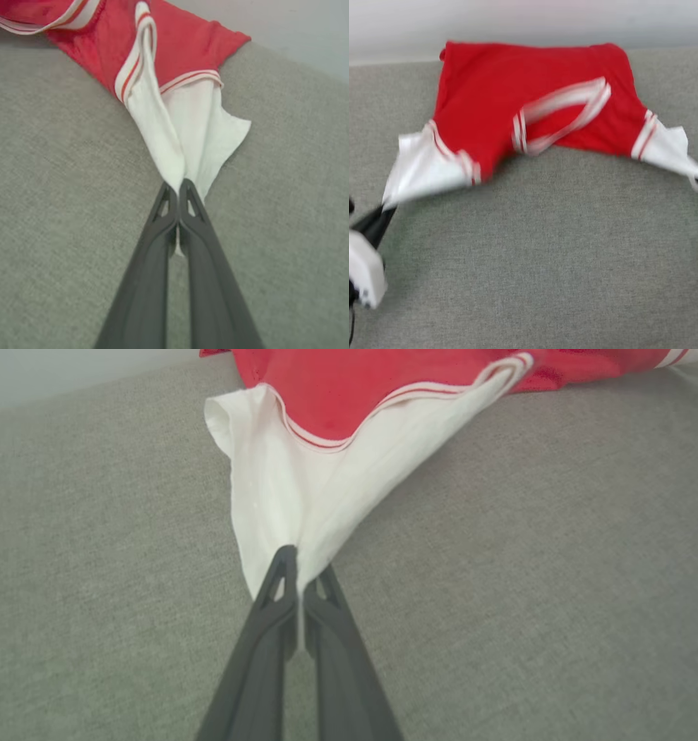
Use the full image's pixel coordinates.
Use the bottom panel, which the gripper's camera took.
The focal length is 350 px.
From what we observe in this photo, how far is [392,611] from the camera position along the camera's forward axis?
6.65 inches

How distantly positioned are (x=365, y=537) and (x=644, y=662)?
0.14 meters

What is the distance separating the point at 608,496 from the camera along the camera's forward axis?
0.735 ft

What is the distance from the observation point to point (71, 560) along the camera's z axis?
16.4 centimetres

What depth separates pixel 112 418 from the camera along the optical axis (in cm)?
23.0

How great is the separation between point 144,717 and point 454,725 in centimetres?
12.7

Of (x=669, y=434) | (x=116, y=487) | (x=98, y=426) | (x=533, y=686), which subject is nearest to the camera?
(x=533, y=686)

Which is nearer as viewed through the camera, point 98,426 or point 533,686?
point 533,686

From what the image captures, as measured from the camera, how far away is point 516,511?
21.0cm

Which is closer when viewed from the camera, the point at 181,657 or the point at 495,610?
the point at 181,657

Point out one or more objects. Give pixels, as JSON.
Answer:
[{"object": "sleeves", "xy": [302, 493]}]

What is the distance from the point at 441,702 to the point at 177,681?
0.366 ft

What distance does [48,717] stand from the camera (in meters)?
0.13

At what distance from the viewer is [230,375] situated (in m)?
0.27

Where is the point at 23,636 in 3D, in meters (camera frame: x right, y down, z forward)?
(-0.150, 0.043, 0.142)

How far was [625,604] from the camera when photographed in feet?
0.61

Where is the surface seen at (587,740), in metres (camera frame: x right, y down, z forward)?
(0.101, 0.082, 0.154)

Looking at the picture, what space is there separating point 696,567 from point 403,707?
19.1 centimetres
